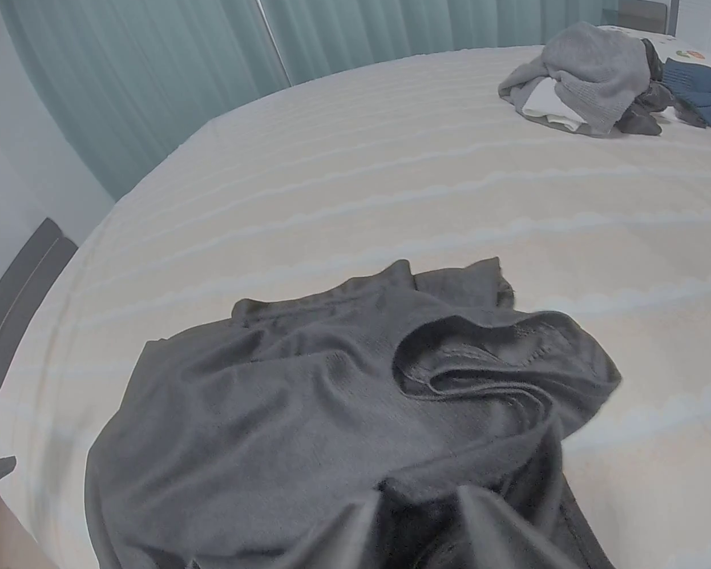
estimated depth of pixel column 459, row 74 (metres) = 0.602
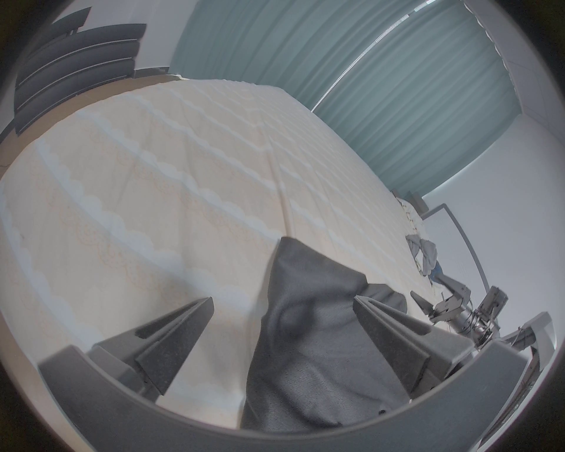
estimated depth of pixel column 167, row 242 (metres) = 0.100
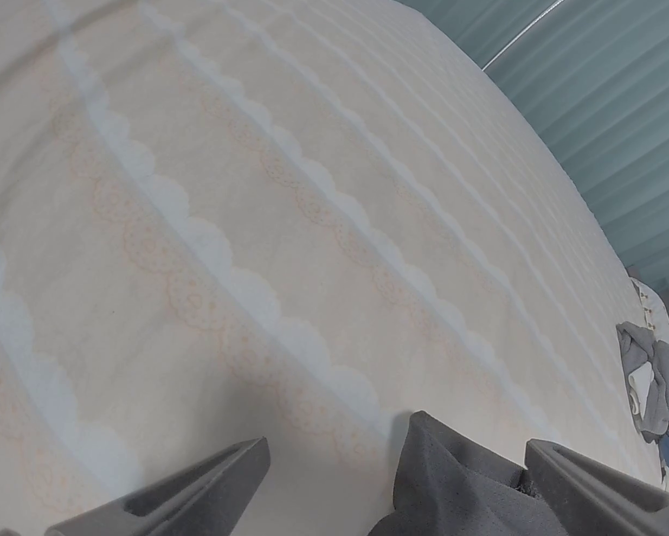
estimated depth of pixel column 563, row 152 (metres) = 1.039
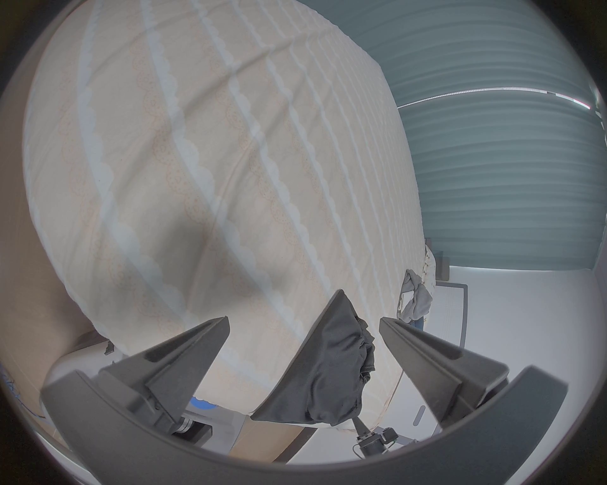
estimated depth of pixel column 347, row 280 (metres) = 0.283
